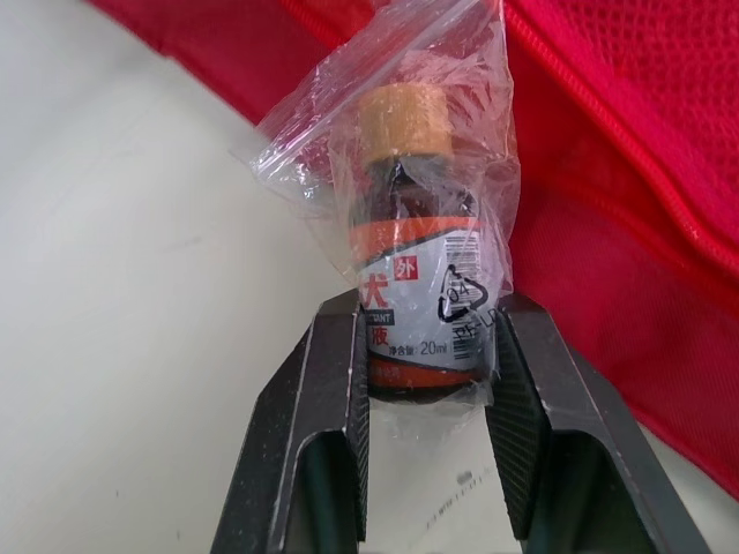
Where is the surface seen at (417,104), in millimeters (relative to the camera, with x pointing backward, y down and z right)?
(-81, -31, 8)

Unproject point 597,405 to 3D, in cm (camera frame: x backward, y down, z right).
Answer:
(-6.1, 1.8, 3.1)

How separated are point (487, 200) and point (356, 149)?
0.027m

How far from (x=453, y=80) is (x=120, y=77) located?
0.414ft

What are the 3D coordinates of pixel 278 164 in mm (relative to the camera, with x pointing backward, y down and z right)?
(-111, -27, -23)

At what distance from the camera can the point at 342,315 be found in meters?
0.076

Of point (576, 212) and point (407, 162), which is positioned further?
point (576, 212)

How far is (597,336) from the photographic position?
10.9cm

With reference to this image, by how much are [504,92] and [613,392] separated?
2.27 inches

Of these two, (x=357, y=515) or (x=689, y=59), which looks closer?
(x=357, y=515)

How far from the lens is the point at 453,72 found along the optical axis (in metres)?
0.085

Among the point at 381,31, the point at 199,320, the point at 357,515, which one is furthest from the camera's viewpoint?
the point at 199,320

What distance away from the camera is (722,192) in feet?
0.340

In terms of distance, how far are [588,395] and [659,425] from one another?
2.51 inches

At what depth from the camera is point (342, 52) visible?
9.6cm

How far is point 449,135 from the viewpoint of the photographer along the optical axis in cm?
8.2

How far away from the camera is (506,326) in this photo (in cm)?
7.4

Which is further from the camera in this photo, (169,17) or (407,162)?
(169,17)

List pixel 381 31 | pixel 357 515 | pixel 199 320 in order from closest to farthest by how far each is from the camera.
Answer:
pixel 357 515
pixel 381 31
pixel 199 320

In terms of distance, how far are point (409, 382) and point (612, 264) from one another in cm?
6.1

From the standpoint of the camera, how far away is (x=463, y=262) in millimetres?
78

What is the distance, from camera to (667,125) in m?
0.108
